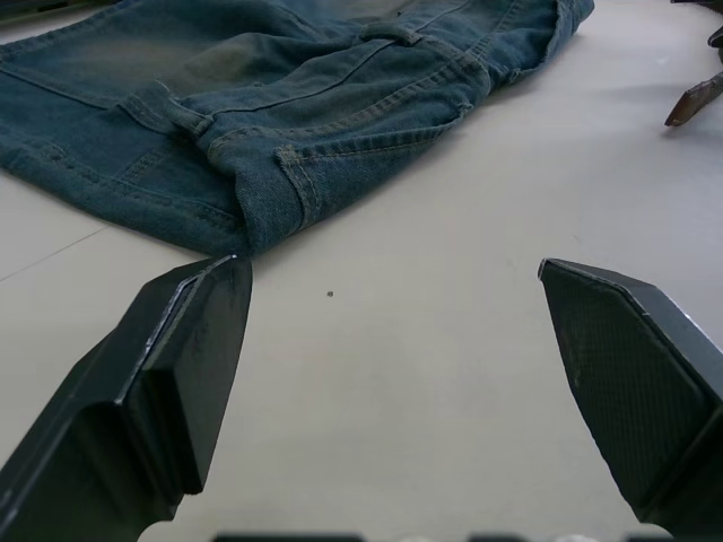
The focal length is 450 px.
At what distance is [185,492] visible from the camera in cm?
6.8

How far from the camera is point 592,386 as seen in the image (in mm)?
80

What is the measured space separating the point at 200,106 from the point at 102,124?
0.066m

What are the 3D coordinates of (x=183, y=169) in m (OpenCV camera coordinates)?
(-0.097, -0.056, 0.247)

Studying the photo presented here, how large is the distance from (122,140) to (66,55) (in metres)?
0.165

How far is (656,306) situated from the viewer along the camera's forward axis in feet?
0.223

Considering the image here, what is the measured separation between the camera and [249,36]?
1.204 feet

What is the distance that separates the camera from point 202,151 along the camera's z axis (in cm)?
25.7

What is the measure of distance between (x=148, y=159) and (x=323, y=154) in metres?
0.101

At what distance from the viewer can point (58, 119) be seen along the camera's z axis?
0.974 ft

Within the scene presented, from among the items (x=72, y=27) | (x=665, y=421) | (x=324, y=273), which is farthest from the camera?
(x=72, y=27)

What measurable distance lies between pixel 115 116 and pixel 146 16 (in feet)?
0.630

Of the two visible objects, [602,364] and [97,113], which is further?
[97,113]

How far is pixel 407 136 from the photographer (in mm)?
266

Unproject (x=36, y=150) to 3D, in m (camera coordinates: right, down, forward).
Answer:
(-0.195, -0.072, 0.266)

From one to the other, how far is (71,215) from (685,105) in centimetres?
38.8

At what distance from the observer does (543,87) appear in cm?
34.1

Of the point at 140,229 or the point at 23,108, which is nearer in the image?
the point at 140,229

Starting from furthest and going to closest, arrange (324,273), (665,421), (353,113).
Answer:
1. (353,113)
2. (324,273)
3. (665,421)

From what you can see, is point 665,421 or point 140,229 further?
point 140,229

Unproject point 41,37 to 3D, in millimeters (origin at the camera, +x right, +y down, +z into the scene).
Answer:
(-272, -199, 377)

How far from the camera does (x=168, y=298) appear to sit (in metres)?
0.069

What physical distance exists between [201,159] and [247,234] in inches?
2.86
